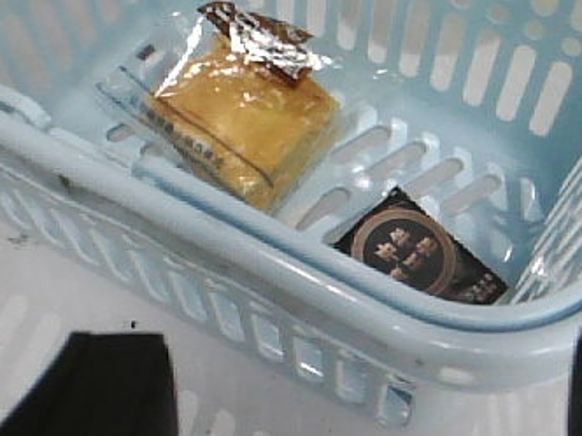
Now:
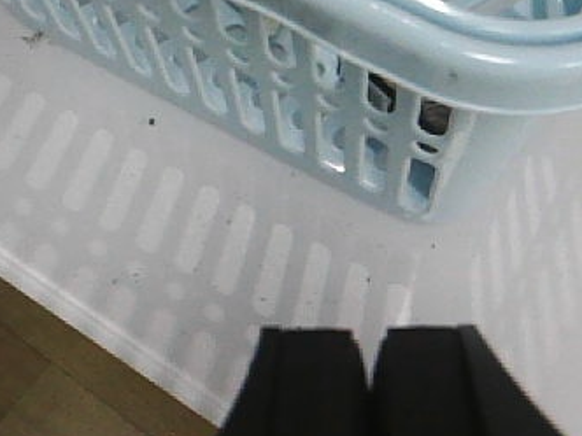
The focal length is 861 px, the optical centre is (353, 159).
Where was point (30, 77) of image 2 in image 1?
[14, 279]
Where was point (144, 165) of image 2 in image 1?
hidden
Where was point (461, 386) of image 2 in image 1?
on the gripper
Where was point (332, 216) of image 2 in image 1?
[312, 421]
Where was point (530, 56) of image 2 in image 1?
[493, 345]
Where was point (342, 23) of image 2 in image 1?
[312, 307]
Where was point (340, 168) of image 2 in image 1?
[320, 377]
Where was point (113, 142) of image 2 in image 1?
hidden
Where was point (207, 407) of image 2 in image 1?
out of view
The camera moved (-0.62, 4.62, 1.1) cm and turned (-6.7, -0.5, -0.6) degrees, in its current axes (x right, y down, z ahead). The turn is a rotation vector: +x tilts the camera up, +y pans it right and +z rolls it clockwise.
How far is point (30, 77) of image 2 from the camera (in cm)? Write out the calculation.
In image 1: (14, 279)
Lens distortion: small
With the camera's turn undone = (14, 279) rotated by (6.7, 0.5, 0.6) degrees = (25, 174)
Disparity in y = 174 - 77 = 97 px
Pixels from centre = 174 - 159 = 15 px
Depth = (focal length · move down - pixels from centre · move ahead) / disparity = (861 · 4.62 - 15 · 1.1) / 97 = (3977.82 - 16.5) / 97 = 3961.32 / 97 = 40.8 cm
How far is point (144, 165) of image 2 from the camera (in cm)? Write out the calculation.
In image 1: hidden, so can't triangulate
Depth by eye ≈ 39.6 cm
